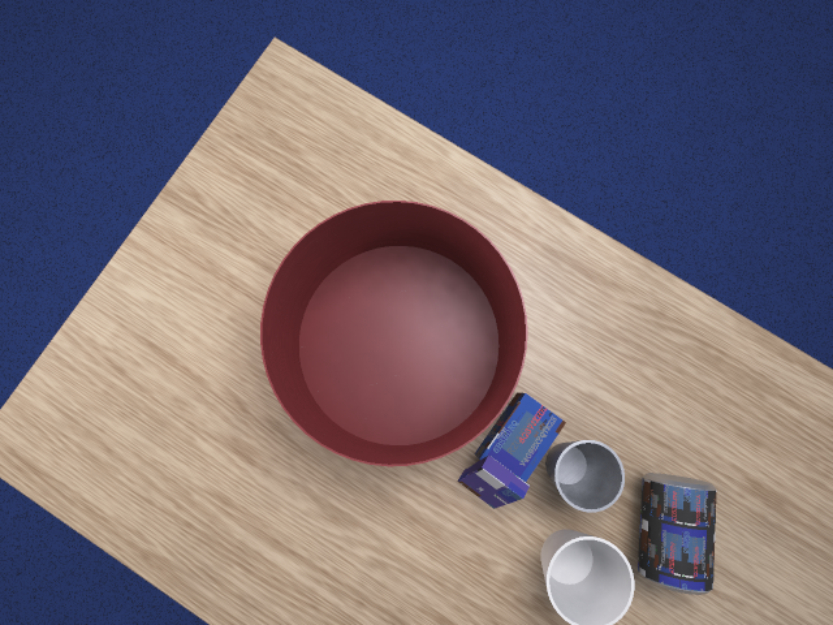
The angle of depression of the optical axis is 82 deg.
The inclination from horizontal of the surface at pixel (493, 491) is 67 deg.
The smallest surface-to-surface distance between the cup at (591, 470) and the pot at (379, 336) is 3 inches.
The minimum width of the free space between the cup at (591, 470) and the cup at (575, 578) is 1 inch.
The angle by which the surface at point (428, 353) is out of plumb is 90 deg.
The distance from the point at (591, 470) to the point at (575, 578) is 5 inches.
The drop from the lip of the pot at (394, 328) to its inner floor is 6 inches.
